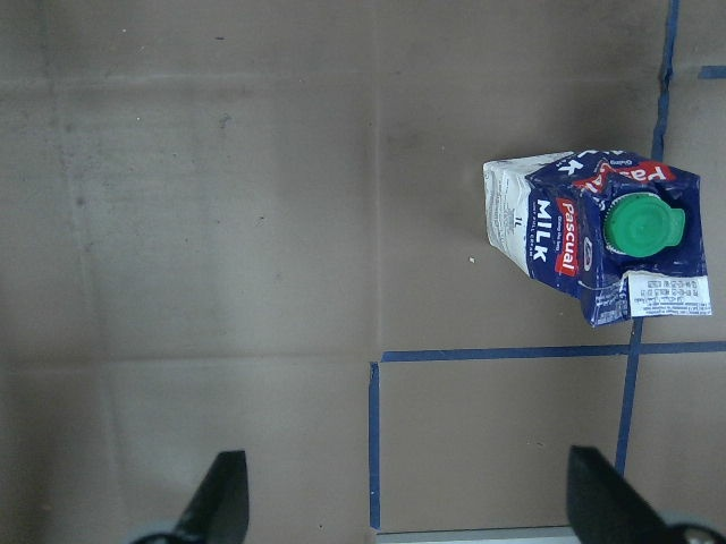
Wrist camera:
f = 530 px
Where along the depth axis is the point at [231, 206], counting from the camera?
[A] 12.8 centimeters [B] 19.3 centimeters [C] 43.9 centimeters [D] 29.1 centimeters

C

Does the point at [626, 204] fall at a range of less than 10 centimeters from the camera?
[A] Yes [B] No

B

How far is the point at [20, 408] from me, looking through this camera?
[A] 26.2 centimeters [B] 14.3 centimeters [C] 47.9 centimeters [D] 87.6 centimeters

C

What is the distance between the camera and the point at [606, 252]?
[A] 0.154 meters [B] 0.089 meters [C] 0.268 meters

C

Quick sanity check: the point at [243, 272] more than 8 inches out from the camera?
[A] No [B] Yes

B

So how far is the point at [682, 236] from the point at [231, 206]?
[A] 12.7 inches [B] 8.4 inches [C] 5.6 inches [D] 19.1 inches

A

